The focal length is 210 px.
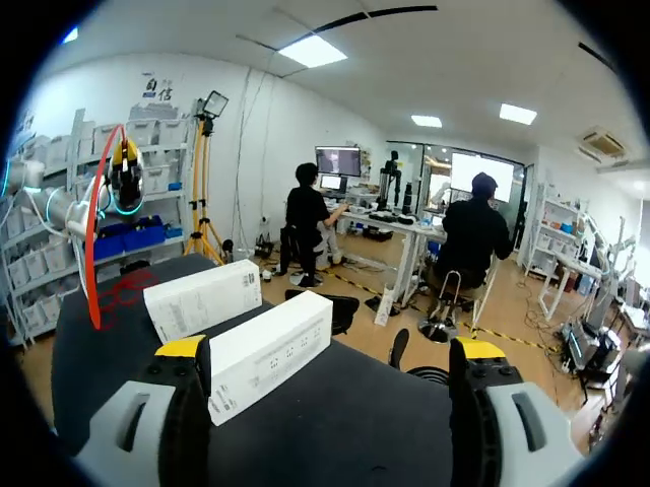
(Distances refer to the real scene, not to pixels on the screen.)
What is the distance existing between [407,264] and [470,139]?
14.553 feet

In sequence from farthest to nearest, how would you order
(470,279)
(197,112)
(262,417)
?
(197,112)
(470,279)
(262,417)

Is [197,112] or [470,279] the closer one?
[470,279]

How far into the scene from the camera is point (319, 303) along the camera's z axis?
36.2cm

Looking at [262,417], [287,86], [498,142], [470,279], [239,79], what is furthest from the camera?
[498,142]

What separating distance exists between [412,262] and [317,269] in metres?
1.157

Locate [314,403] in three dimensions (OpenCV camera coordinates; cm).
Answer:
(-2.5, 24.3, 27.1)

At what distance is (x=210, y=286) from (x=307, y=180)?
1.725m

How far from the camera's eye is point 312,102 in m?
3.036

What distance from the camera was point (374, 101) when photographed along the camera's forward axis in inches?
127.65

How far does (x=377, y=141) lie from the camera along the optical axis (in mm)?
5140

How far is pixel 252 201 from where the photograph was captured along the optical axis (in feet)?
9.098

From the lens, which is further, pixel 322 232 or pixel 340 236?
pixel 340 236

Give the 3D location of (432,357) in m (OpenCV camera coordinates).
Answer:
(0.731, 0.787, 1.273)

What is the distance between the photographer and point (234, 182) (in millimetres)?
2451

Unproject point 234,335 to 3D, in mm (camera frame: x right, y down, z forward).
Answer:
(-136, 123, 263)

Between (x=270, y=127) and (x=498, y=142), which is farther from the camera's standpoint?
(x=498, y=142)

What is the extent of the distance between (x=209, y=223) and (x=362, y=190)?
3.369m

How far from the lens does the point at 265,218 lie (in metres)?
3.009

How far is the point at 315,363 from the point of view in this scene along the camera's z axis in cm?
35.2

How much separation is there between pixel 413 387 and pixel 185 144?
2.111 metres

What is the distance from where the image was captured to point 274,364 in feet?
0.908

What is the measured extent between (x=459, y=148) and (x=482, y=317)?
4839mm
